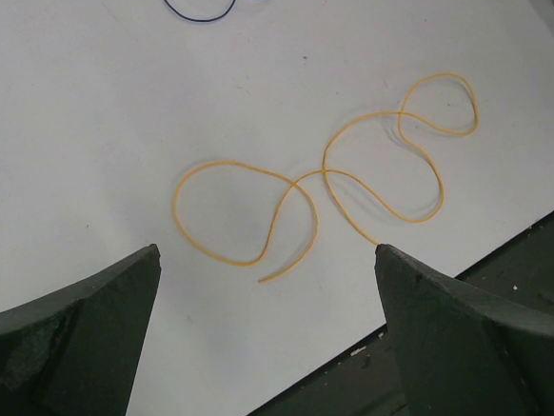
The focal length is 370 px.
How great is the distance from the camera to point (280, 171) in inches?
13.45

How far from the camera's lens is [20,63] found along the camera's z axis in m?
0.34

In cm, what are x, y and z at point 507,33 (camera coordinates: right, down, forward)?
(22.8, -17.2, 36.7)

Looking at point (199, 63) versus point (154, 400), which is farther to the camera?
point (199, 63)

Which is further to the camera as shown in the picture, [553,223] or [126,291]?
[553,223]

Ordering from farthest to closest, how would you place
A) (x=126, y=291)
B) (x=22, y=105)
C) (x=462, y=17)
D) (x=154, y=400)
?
(x=462, y=17)
(x=22, y=105)
(x=154, y=400)
(x=126, y=291)

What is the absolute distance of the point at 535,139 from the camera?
355 millimetres

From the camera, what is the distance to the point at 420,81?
35.7 centimetres

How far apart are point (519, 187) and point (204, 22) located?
1.107 feet

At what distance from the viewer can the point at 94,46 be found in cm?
34.9

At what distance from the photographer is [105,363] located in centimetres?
10.0

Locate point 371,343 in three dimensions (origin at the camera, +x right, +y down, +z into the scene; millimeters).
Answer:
(83, 118, 326)

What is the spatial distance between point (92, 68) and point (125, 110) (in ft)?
0.17

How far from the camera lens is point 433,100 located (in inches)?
14.02

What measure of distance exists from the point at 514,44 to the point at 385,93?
0.14 meters

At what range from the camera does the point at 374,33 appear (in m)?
0.36

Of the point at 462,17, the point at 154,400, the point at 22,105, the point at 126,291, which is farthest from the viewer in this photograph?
the point at 462,17

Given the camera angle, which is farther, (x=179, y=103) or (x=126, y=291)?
(x=179, y=103)

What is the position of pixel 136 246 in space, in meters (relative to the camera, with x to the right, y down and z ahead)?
(-0.125, 0.034, 0.328)

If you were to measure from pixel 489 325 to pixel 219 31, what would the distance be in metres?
0.35

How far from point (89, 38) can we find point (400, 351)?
1.244 ft

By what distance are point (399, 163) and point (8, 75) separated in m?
0.38

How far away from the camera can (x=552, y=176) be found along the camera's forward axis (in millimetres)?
351
